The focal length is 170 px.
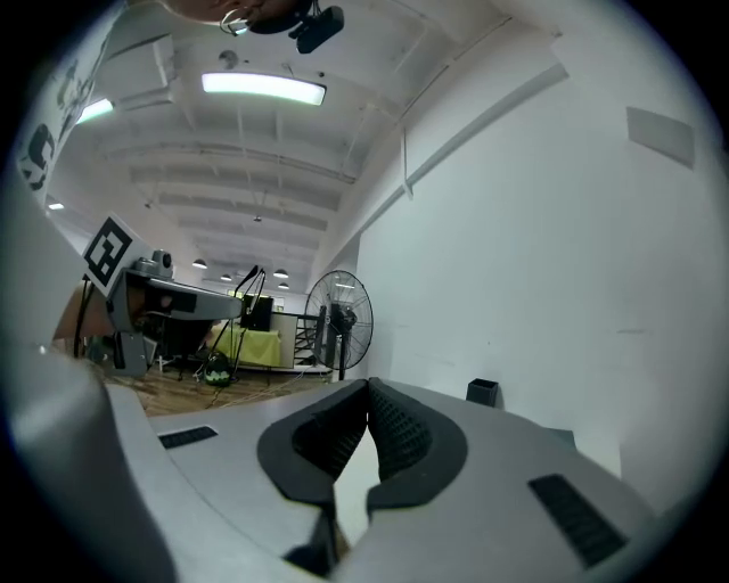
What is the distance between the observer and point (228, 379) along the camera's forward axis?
1848 millimetres

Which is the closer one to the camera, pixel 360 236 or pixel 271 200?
pixel 360 236

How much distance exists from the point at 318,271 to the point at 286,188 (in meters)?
2.28

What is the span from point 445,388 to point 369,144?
10.140ft

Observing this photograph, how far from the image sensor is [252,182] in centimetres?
300.2

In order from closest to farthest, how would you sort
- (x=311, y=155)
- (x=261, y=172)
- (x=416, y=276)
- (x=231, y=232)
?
1. (x=416, y=276)
2. (x=311, y=155)
3. (x=261, y=172)
4. (x=231, y=232)

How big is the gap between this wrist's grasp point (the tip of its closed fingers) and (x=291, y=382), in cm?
301.0

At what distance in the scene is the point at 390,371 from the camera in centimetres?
117.0

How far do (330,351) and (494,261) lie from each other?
1.34 m

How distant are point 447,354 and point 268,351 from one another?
2300 mm

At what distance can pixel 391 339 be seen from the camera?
4.051 ft

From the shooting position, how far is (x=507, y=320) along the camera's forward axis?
532 mm

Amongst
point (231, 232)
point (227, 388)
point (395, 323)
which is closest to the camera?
point (395, 323)

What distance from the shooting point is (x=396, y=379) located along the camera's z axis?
3.551ft

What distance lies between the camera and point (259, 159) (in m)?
2.20

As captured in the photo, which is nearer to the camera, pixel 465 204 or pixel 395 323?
pixel 465 204

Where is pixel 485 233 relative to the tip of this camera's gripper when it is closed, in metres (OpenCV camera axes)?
(0.542, -0.319, 0.553)

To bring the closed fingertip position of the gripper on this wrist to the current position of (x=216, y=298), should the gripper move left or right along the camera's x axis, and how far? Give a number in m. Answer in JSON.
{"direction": "left", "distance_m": 0.154}

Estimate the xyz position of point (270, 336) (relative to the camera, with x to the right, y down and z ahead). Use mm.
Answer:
(-1333, 603, 2178)

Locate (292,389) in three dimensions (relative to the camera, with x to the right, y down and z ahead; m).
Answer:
(-1.100, 1.438, 2.243)

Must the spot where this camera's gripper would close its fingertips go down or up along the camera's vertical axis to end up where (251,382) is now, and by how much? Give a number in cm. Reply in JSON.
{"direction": "down", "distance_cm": 126.8}

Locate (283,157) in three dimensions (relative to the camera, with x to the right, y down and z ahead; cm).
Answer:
(-141.9, -231.4, 231.6)

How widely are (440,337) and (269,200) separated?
4.68m

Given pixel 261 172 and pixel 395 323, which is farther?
pixel 261 172

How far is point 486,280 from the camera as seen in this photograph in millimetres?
635

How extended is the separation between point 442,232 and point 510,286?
50.7 centimetres

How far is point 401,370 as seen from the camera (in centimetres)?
105.5
